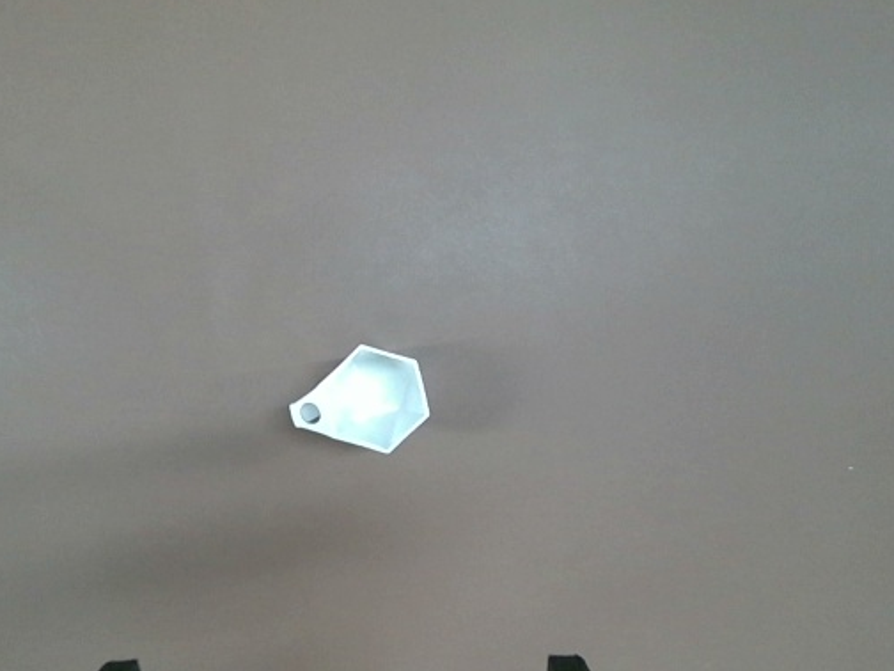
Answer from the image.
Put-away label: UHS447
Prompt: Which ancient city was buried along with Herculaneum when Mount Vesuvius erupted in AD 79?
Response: Pompeii was buried in that eruption.

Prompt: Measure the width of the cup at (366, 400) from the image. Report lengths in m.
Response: 0.099 meters

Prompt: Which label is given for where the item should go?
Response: The label is UHS447.

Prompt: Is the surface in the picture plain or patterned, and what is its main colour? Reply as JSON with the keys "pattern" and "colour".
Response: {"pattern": "plain", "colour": "greyish brown"}

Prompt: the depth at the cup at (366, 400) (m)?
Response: 0.607 meters

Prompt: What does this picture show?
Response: A small pale, angular scoop-like object with a hole at its narrow end lies on a plain greyish-brown surface, with two dark gripper tips at the bottom edge.

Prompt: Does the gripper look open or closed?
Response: It looks open, with its two dark fingertips well apart.

